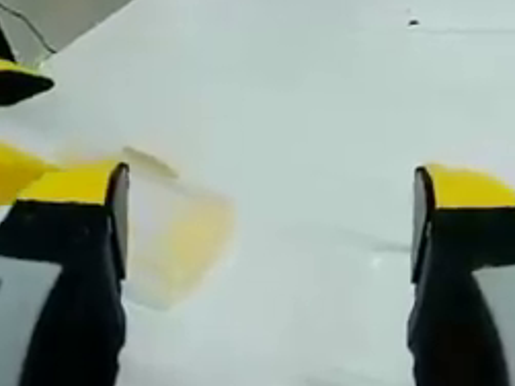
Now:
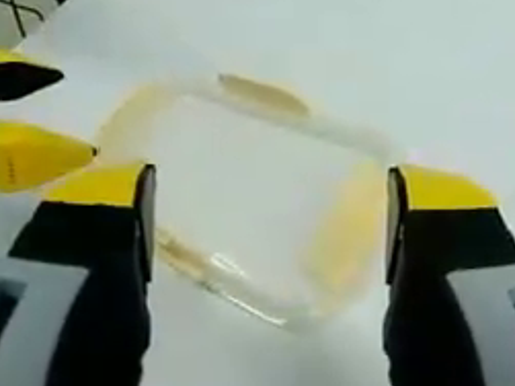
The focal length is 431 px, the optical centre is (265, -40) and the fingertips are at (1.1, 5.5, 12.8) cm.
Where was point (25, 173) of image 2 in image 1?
out of view
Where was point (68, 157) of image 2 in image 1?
[27, 180]
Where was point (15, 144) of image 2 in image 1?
out of view
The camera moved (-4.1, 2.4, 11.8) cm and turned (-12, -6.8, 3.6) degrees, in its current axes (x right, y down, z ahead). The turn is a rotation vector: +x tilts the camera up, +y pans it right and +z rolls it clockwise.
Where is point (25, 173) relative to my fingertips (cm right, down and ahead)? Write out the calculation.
Same point in image 1: out of view, so can't triangulate
Depth ~ 13.4 cm
Right of the camera ~ -9.3 cm
Down from the camera ~ 8.3 cm
Offset = (right, down, depth) - fingertips = (-9.3, 8.3, 13.4) - (1.1, 5.5, 12.8) = (-10.4, 2.8, 0.6) cm
If I closed now, would that point be between the fingertips? no
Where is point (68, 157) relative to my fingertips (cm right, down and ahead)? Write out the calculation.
Same point in image 1: (27, 180)
Lens distortion: too large to triangulate
Depth ~ 14.6 cm
Right of the camera ~ -7.8 cm
Down from the camera ~ 7.8 cm
Offset = (right, down, depth) - fingertips = (-7.8, 7.8, 14.6) - (1.1, 5.5, 12.8) = (-8.9, 2.3, 1.8) cm
If I closed now, would that point be between the fingertips? no
